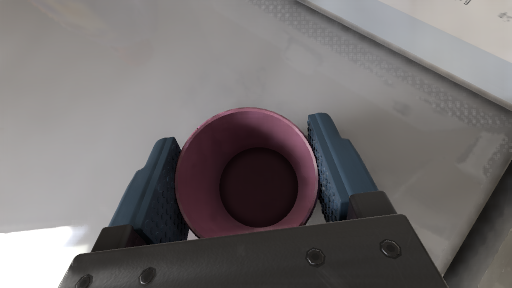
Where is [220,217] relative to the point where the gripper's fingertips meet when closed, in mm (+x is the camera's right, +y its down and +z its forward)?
(-17, 40, 14)

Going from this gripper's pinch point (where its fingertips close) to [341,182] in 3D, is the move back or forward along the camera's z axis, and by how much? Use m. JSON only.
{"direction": "back", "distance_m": 0.049}

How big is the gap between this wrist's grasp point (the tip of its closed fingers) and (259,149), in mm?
43

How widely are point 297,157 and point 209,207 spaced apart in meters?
0.060

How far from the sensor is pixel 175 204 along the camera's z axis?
0.364 ft

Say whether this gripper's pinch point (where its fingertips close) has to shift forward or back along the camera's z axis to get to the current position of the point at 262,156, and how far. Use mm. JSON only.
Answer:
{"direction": "forward", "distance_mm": 41}

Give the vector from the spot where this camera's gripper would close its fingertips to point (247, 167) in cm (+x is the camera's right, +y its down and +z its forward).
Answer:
(-0.1, 1.2, 4.0)

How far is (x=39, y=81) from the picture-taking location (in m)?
0.214

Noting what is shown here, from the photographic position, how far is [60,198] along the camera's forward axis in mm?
184

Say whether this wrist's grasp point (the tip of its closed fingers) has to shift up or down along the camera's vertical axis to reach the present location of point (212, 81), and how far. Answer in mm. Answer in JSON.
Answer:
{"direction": "up", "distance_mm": 56}

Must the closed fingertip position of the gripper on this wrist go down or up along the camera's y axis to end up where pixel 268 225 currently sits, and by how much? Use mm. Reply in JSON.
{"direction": "down", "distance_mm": 50}

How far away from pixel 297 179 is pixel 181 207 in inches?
3.33

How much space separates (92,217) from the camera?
17.7 centimetres

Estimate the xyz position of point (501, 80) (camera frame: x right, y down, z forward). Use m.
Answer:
(0.154, -0.040, 0.149)

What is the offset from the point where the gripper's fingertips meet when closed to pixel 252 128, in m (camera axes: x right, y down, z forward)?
(0.003, -0.014, 0.008)

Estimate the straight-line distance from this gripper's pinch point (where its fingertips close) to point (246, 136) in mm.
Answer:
22

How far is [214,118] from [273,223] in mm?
85

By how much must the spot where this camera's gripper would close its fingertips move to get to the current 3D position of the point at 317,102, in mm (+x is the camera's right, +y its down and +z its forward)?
(52, -36, 48)

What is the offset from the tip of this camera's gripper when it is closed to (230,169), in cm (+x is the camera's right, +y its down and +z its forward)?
(-1.3, 1.4, 4.1)

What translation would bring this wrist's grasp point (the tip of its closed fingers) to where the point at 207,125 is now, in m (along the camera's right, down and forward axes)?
(-0.019, -0.014, -0.013)
